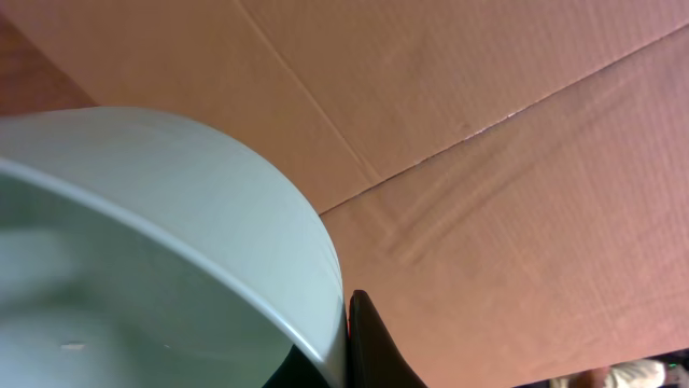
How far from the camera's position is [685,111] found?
0.866 ft

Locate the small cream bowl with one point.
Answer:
(141, 216)

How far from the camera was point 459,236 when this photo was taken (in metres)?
0.353

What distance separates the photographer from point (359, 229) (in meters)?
0.361

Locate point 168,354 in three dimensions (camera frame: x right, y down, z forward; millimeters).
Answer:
(-69, 65, 139)

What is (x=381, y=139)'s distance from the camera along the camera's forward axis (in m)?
0.302

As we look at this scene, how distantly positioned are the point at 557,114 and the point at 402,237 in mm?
176

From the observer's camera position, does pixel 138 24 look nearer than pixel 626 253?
Yes

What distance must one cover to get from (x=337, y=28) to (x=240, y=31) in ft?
0.245

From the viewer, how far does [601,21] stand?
0.236m

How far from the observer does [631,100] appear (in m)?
0.263

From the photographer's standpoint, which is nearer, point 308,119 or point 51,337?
point 51,337

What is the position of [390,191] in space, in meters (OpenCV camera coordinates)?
(0.046, -0.001, 0.331)

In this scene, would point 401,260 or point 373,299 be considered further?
point 373,299

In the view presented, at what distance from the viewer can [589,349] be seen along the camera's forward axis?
0.433m

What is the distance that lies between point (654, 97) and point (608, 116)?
3.0cm

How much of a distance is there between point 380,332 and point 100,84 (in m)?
0.341

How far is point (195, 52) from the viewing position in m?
0.278
